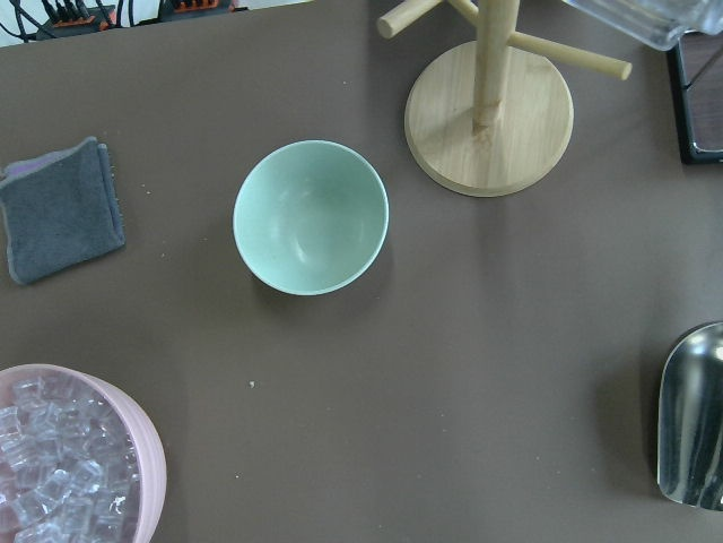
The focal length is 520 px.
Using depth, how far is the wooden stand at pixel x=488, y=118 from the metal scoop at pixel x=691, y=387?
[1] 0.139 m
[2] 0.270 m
[2] 0.270 m
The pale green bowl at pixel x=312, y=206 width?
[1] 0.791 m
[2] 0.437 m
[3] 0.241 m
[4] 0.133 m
[4] 0.133 m
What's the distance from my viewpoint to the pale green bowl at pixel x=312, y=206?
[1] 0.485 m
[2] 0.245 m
[1] 0.485 m
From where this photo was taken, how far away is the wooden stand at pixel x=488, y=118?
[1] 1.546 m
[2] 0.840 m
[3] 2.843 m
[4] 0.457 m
[4] 0.457 m
